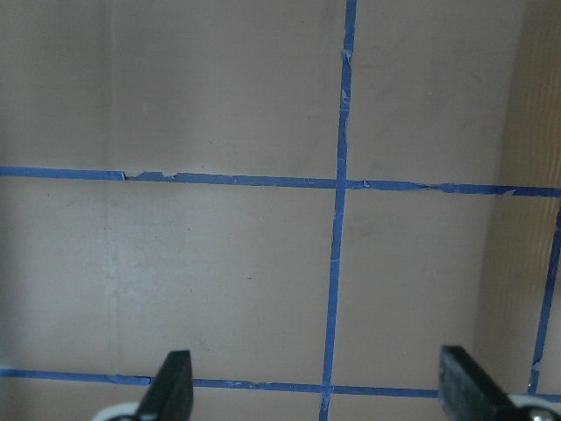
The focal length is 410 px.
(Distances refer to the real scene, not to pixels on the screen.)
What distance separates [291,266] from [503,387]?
0.28 metres

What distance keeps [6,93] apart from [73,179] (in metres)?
0.11

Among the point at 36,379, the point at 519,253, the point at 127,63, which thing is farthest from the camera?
the point at 36,379

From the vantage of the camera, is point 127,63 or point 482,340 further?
point 482,340

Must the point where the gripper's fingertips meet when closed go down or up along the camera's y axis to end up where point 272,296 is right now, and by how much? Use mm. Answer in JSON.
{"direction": "down", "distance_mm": 38}

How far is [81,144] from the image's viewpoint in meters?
0.42

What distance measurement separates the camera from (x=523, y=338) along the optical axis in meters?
0.45

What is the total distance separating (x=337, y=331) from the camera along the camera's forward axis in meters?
0.46

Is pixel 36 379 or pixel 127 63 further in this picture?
pixel 36 379

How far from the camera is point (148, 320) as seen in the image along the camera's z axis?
1.499ft

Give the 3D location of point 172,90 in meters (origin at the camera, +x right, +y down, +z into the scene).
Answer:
(-0.116, -0.120, 0.414)

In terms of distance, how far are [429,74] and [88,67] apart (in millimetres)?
345

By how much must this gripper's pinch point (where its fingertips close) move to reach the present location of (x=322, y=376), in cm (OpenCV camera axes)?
(3.1, 13.4, 30.6)

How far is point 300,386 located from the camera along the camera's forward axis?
1.538 ft

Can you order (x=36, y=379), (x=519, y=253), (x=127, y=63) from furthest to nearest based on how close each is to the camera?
(x=36, y=379)
(x=519, y=253)
(x=127, y=63)

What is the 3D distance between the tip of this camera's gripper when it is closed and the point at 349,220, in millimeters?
285

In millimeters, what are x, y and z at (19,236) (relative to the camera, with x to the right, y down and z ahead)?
(-291, 31, 442)

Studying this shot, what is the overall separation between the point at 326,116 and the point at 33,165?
313 millimetres

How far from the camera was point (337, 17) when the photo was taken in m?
0.40

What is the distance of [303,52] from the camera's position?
1.332 feet

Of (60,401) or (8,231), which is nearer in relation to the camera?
(8,231)

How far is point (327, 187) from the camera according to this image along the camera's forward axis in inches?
16.88

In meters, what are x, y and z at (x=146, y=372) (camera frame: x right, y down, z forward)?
(-0.161, 0.191, 0.468)

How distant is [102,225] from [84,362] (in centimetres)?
16.6

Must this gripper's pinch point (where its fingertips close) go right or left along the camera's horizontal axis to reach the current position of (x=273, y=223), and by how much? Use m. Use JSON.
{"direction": "left", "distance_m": 0.025}

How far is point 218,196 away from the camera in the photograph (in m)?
0.43

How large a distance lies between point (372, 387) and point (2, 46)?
54.0 centimetres
